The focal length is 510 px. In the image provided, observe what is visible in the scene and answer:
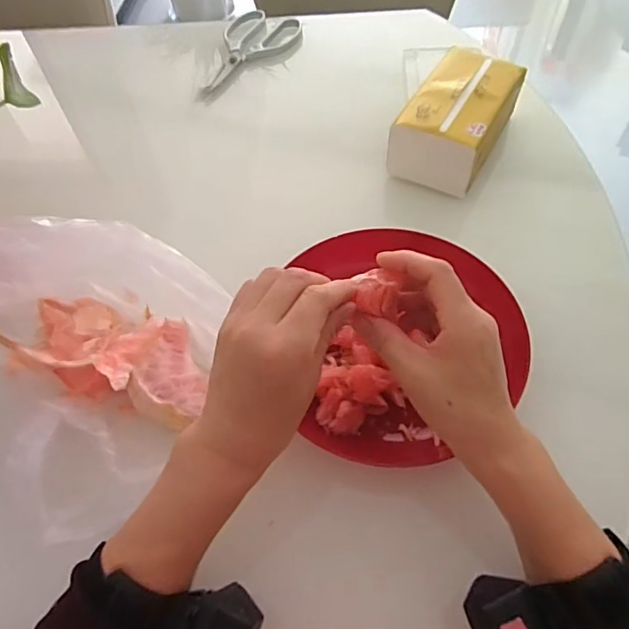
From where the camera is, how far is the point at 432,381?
30.3 cm

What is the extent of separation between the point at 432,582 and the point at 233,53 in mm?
637

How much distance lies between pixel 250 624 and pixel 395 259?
0.226 metres

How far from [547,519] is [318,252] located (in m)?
0.260

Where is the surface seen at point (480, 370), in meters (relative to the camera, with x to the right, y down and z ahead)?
(0.096, 0.032, 0.300)

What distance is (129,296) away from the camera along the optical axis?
459 millimetres

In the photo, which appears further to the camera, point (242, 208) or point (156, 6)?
point (156, 6)

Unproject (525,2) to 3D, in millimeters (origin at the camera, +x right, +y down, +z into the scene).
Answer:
(954, -1416, 2248)

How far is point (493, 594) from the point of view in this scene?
28.9 centimetres

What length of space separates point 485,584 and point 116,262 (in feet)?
1.185

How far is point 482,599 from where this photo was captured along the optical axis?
29.0cm

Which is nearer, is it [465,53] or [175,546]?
[175,546]

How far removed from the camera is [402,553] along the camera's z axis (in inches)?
16.14

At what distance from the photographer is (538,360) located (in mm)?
456

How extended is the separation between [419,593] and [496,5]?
105.91 inches

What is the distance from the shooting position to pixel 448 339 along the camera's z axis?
0.994ft

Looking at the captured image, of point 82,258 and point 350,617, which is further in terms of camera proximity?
point 82,258

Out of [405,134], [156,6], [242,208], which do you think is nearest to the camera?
[405,134]

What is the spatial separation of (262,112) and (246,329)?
0.404m

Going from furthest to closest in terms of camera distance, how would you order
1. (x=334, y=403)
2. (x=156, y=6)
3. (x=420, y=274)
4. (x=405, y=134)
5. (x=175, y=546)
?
(x=156, y=6) > (x=405, y=134) > (x=334, y=403) > (x=420, y=274) > (x=175, y=546)

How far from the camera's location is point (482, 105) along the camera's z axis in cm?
48.5

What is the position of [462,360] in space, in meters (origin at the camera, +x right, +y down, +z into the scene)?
(0.086, 0.026, 0.301)

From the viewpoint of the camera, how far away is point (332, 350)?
429 mm
